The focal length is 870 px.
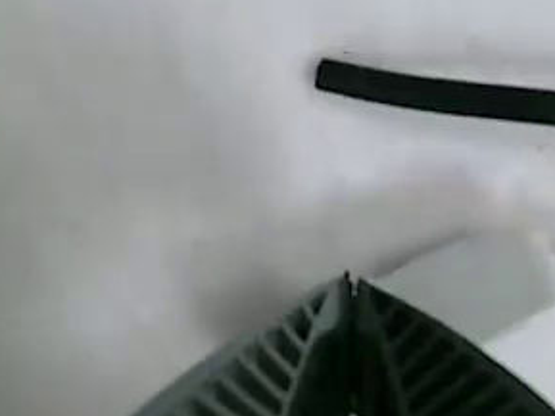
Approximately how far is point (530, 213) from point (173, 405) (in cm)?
6.6

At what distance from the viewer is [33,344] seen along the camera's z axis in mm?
162

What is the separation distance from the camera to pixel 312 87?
0.134m

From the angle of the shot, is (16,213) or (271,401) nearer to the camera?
(271,401)

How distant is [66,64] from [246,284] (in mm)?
46

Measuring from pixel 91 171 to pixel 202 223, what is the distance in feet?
0.064

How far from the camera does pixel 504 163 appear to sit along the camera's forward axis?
134 mm

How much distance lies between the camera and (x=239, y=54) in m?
0.134

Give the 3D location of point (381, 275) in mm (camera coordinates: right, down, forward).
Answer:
(17, 11, 146)

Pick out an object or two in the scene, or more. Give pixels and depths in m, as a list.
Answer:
- loose white plug [492, 278]: 0.137 m

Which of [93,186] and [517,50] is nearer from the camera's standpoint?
[517,50]

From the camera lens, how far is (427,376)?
0.357ft

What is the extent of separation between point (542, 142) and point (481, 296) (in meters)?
0.026

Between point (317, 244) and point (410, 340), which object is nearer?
point (410, 340)

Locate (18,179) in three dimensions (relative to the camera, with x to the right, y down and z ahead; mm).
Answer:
(-41, -5, 149)

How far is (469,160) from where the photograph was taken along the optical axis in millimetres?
135

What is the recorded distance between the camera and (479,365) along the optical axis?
0.356 feet

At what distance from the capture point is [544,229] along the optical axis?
0.138 meters
